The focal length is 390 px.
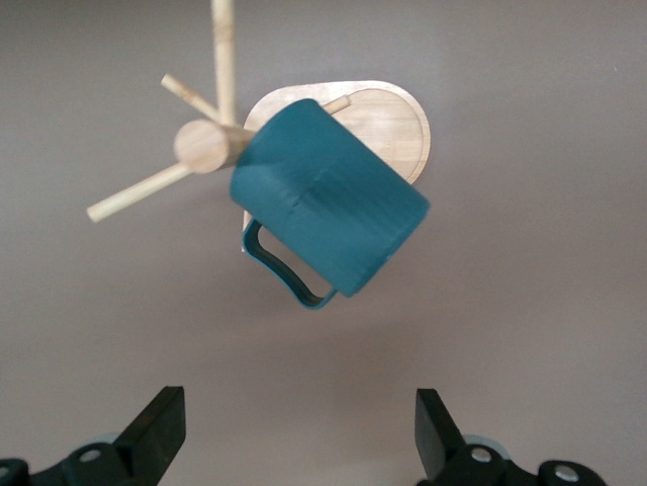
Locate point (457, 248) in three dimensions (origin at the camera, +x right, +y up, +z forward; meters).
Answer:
(0.165, -0.002, 0.495)

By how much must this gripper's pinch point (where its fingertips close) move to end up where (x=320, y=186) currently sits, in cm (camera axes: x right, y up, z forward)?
(0.7, 9.4, 4.5)

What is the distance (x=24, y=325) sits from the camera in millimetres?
506

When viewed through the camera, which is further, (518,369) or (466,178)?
(518,369)

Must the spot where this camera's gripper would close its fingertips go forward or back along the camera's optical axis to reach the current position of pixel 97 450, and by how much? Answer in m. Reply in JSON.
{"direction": "back", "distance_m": 0.060}

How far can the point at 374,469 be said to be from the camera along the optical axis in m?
0.577

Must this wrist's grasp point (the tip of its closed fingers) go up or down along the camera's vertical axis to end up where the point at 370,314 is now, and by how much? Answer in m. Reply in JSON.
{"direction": "down", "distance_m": 0.025}

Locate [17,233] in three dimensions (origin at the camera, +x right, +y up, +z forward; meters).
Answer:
(-0.379, 0.017, 0.476)

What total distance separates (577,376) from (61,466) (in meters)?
0.626

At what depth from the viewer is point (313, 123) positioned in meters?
0.219

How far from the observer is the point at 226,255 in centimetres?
49.0

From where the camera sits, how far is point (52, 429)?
54.6cm

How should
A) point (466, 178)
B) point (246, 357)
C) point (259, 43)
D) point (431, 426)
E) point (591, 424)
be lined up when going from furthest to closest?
point (591, 424)
point (246, 357)
point (466, 178)
point (259, 43)
point (431, 426)

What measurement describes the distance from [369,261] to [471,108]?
332mm

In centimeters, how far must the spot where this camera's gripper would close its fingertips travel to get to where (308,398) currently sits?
40.7

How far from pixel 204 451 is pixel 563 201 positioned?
59.2 cm

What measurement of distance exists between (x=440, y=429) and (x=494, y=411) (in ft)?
1.693

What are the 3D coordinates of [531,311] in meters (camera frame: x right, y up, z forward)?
(0.273, -0.085, 0.519)

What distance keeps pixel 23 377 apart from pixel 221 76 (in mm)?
541

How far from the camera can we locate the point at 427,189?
1.561 feet

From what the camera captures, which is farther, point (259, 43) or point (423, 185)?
point (423, 185)

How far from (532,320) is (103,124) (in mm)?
589

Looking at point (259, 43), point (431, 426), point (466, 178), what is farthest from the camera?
point (466, 178)

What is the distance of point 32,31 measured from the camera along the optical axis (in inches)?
16.56

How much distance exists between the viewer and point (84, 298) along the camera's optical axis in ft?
1.637

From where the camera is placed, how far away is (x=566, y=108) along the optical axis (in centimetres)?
45.6
